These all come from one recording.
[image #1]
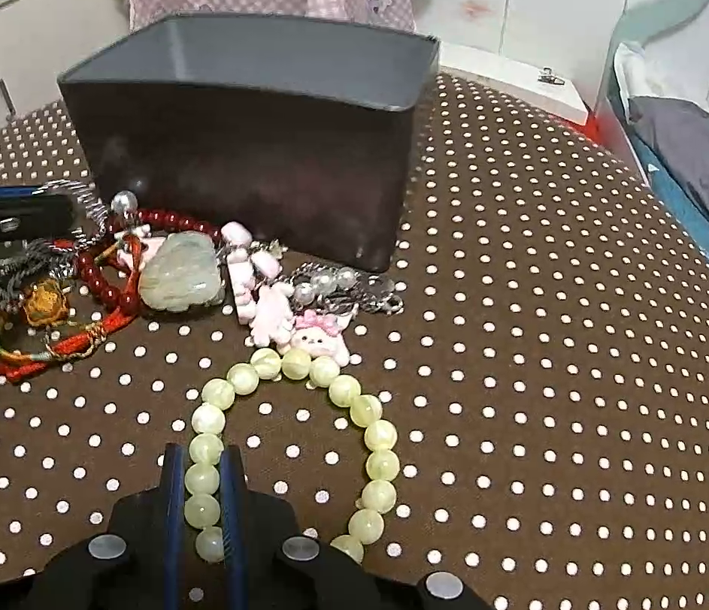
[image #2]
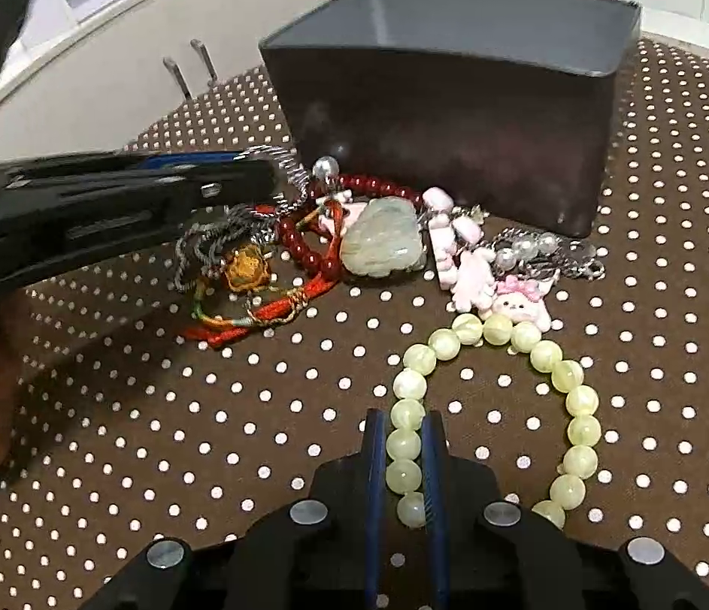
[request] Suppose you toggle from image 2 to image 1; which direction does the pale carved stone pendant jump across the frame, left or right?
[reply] left
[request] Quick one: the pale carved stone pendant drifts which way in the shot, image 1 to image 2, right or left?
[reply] right
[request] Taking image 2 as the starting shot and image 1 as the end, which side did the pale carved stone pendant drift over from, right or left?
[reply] right
